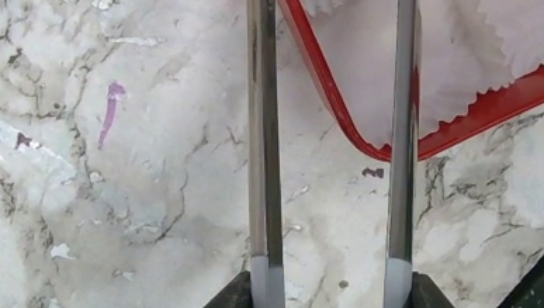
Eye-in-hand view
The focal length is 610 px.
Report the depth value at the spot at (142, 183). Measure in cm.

25.4 cm

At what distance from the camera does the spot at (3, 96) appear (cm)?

24.3 cm

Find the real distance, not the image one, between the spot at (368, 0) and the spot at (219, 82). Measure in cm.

6.5 cm

